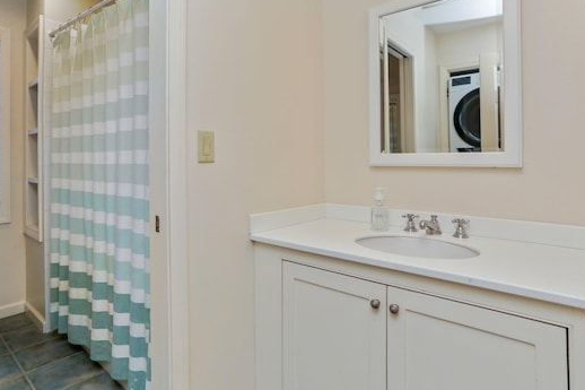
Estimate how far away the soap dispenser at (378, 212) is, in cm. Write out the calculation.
Edges: (379, 187), (379, 231)
True size ~ 18.7 cm
Apparent size = 231 - 187 = 44 px
Focal length ~ 360 px
Depth = focal length * true size / apparent size = 360 * 18.7 / 44 = 153.0 cm
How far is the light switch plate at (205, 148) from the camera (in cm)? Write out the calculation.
Edges: (206, 131), (205, 163)
True size ~ 11.3 cm
Apparent size = sqrt((206 - 205)**2 + (163 - 131)**2) = 32 px
Depth = focal length * true size / apparent size = 360 * 11.3 / 32 = 127.1 cm
